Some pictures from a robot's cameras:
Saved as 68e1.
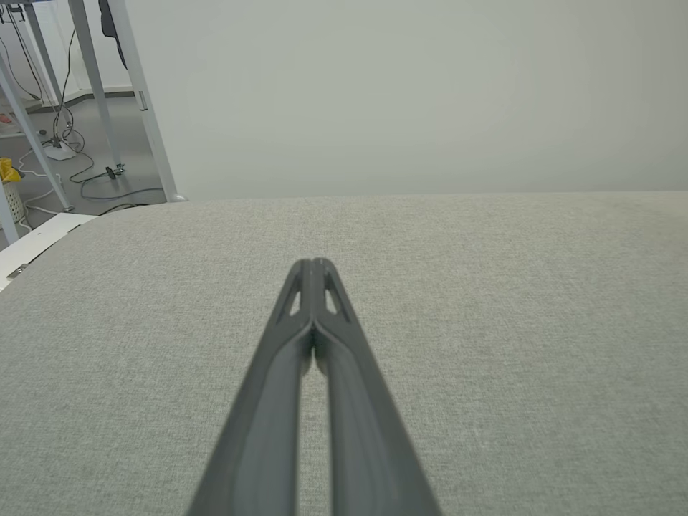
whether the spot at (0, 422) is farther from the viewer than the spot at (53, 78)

no

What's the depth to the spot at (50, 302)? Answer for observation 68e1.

~11.6 in

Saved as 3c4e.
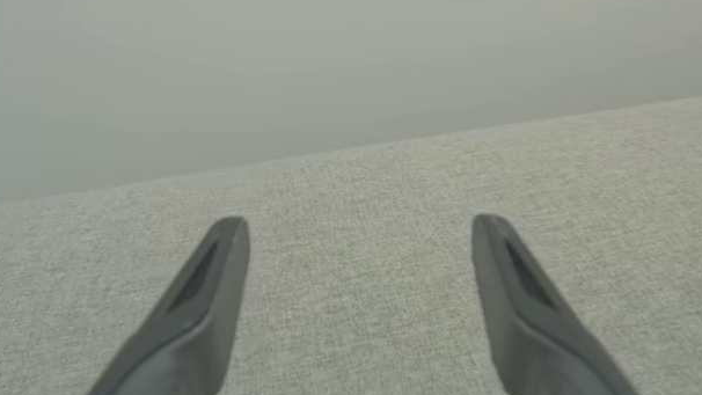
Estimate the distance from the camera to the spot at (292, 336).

~7.9 in

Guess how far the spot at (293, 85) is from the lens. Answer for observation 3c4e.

~21.3 in

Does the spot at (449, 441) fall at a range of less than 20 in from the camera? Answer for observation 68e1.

yes

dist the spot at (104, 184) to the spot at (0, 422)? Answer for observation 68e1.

~57.6 in

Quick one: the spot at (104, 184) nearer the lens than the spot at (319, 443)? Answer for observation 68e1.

no

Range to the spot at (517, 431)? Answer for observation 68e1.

~8.6 in

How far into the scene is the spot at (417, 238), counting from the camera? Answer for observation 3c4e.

~9.7 in

